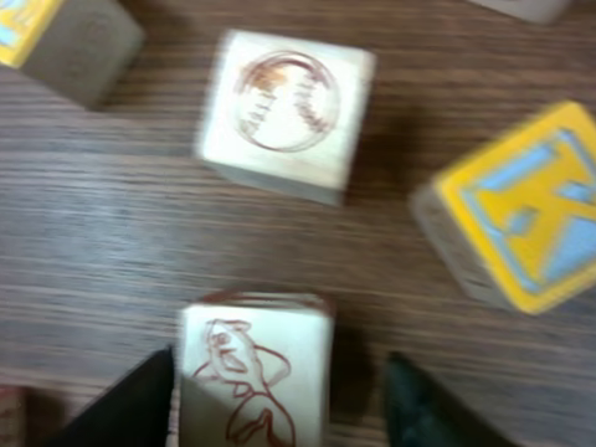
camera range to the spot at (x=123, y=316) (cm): 11.4
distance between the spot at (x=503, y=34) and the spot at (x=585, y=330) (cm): 7.9
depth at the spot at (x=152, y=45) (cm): 11.9
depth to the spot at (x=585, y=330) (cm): 10.2
